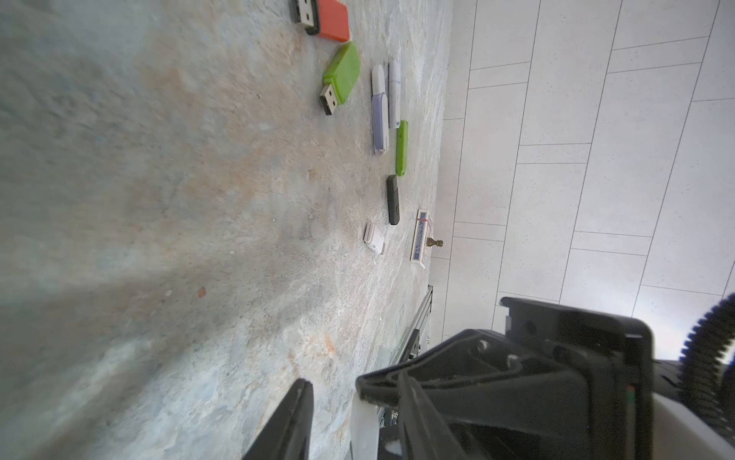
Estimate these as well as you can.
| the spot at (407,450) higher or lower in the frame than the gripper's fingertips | lower |
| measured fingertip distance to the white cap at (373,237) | 15.3 centimeters |
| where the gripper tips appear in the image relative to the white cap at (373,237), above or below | below |
